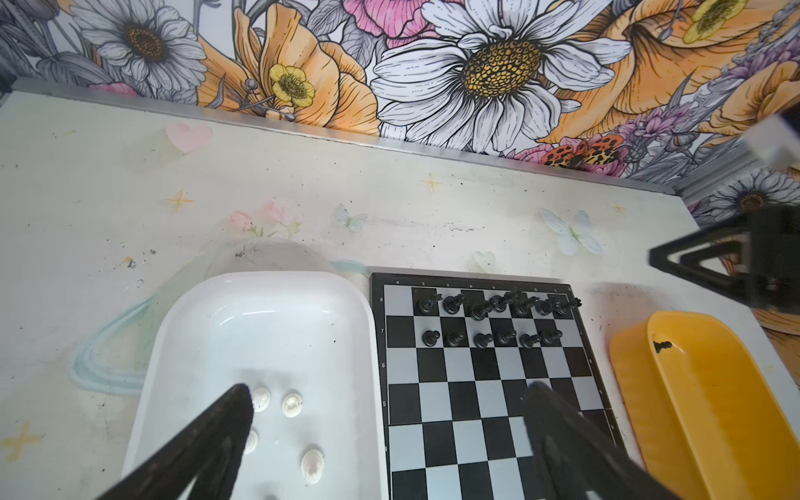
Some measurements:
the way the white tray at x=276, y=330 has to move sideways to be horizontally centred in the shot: right.
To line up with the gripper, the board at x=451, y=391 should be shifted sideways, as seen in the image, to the left.
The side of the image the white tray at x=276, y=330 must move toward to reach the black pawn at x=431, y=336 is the right.
